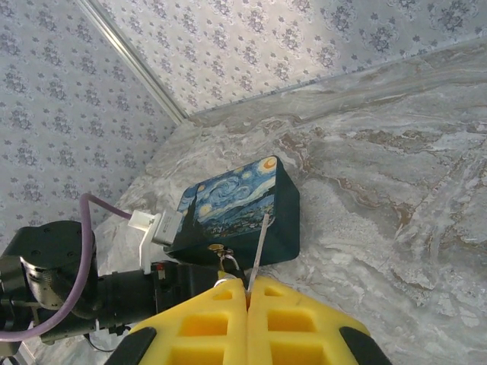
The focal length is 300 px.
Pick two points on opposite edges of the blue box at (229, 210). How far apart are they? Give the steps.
Physical span ≈ 13.8 cm
Opposite edges: (223, 174), (240, 266)
Apparent span = √((240 - 223)² + (266 - 174)²) = 94 px
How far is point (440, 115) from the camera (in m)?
0.408
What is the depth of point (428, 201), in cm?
33.3
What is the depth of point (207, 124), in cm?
84.5
